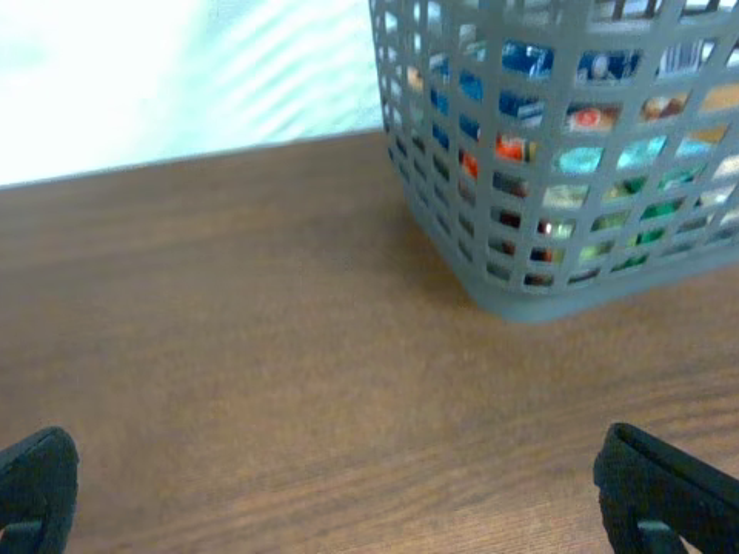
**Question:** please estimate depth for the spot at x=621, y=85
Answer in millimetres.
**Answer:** approximately 209 millimetres

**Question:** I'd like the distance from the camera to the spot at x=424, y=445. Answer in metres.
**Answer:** approximately 0.291 metres

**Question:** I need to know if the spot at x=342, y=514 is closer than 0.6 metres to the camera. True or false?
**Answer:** true

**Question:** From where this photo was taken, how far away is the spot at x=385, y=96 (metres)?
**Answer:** approximately 0.401 metres

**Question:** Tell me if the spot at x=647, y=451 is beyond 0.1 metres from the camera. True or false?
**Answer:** false

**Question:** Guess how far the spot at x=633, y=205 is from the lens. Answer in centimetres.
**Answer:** approximately 27.2 centimetres

